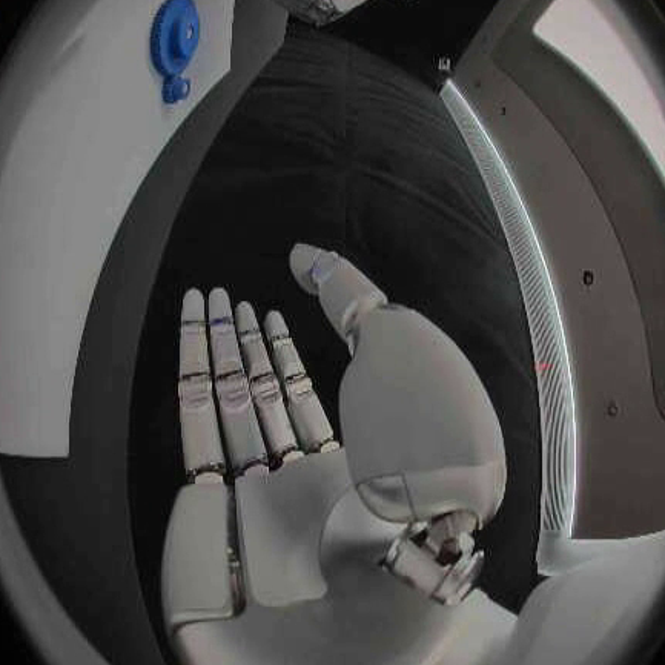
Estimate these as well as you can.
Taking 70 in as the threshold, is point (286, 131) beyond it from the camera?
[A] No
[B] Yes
A
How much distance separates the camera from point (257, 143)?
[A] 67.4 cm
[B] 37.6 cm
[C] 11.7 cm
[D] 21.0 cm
A
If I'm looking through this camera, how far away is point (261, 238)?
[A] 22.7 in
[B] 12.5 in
A
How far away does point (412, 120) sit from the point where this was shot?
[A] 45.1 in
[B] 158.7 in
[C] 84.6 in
A
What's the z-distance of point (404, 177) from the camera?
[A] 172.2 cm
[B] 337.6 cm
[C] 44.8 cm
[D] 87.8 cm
D
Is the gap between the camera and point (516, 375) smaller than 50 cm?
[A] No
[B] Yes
A
